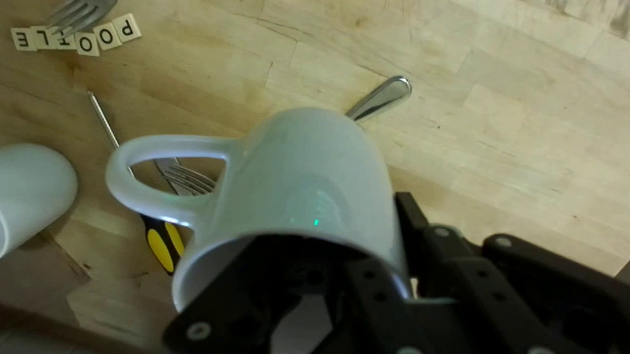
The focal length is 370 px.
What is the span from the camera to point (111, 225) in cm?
39.9

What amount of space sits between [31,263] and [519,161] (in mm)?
532

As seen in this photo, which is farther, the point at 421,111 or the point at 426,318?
the point at 421,111

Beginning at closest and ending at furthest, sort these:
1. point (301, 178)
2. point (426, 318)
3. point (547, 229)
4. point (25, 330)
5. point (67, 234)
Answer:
point (426, 318), point (301, 178), point (547, 229), point (67, 234), point (25, 330)

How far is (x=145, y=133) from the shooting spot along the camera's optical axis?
0.352m

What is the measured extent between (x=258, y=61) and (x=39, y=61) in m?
0.199

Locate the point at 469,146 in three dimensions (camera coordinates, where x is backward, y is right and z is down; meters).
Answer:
(-0.329, 0.136, -0.027)

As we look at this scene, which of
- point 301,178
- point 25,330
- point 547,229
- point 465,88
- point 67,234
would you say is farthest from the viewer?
point 25,330

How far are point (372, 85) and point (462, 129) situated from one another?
88mm

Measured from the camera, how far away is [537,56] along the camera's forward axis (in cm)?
29.4

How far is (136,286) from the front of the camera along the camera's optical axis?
430 millimetres

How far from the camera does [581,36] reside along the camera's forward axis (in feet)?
0.935

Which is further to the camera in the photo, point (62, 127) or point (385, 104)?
point (62, 127)

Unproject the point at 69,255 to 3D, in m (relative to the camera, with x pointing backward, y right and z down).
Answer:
(-0.421, -0.278, 0.090)

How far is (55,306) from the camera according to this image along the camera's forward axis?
0.453 m

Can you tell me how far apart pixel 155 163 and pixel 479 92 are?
303mm

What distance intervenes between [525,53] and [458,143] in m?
0.086

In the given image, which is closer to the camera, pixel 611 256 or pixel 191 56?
pixel 191 56

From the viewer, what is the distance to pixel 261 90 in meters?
0.325

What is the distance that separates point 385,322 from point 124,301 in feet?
1.484

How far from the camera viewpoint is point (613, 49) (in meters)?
0.286

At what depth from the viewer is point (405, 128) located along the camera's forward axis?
327mm

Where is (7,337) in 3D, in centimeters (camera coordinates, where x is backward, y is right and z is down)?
(-48.1, -40.0, 20.9)
